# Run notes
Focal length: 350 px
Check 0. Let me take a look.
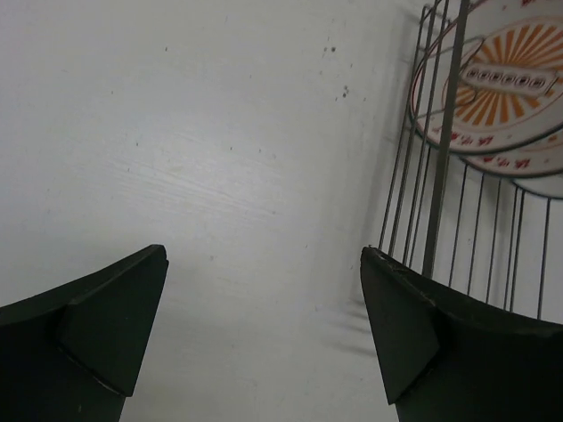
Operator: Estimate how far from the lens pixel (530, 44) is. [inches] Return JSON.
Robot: {"estimate_in": 13}
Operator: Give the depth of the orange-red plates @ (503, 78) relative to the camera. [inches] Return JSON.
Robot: {"estimate_in": 14}
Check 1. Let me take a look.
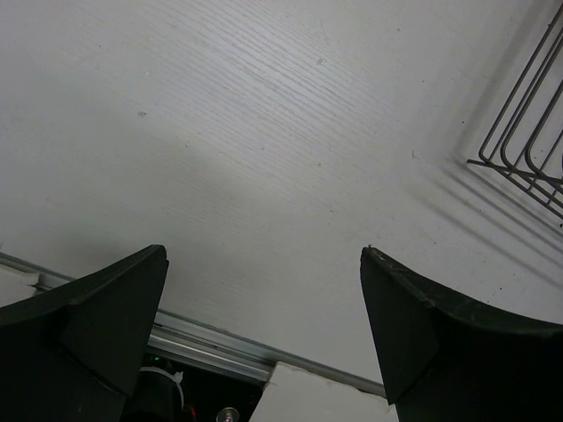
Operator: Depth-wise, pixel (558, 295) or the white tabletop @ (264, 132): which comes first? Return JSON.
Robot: {"estimate": "white tabletop @ (264, 132)"}
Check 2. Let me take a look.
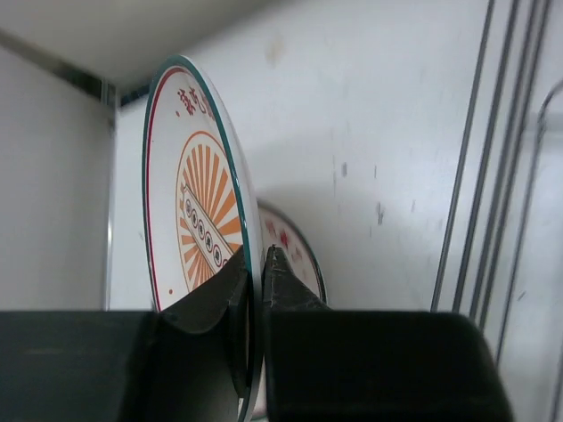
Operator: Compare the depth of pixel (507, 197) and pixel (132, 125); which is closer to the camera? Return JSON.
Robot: {"estimate": "pixel (507, 197)"}
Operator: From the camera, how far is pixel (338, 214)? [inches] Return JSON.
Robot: {"estimate_in": 11}
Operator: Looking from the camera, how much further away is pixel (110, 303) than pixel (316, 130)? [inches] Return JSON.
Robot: {"estimate_in": 5}
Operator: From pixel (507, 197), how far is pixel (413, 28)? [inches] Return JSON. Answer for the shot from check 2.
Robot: {"estimate_in": 6}
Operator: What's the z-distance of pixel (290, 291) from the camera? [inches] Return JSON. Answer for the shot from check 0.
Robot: {"estimate_in": 13}
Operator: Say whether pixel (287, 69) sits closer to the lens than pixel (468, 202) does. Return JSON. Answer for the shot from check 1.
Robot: {"estimate": true}
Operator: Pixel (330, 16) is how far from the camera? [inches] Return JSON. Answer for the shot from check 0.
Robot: {"estimate_in": 16}
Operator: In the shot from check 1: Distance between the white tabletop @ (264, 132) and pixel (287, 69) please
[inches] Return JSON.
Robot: {"estimate_in": 2}
